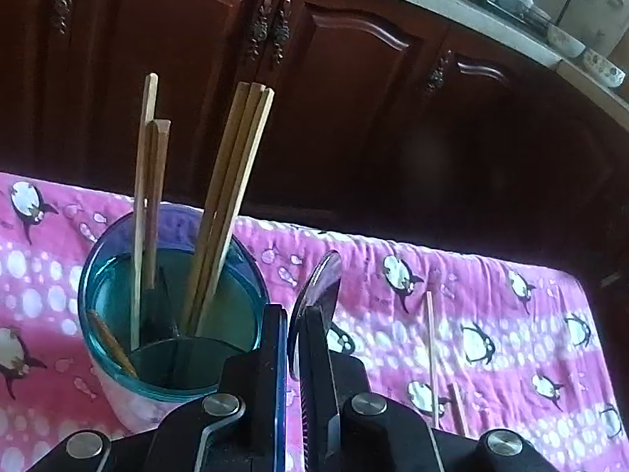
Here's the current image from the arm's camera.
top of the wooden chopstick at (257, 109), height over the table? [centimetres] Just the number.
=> 22.0
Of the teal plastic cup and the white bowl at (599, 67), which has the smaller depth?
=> teal plastic cup
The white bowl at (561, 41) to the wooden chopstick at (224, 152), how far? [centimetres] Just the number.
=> 146.7
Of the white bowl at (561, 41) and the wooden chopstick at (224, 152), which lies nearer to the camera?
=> wooden chopstick
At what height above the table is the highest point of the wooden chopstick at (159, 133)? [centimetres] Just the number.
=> 19.1
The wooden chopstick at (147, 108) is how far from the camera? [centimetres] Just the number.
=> 24.6
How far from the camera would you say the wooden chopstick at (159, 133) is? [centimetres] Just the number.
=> 24.8
